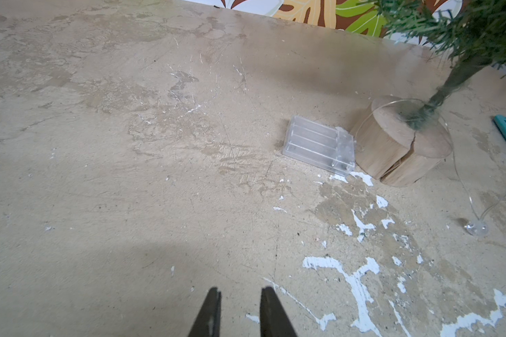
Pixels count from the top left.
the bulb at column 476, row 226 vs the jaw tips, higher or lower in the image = higher
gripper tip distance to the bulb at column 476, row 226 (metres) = 0.308
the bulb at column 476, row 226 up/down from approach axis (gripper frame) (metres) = 0.079 down
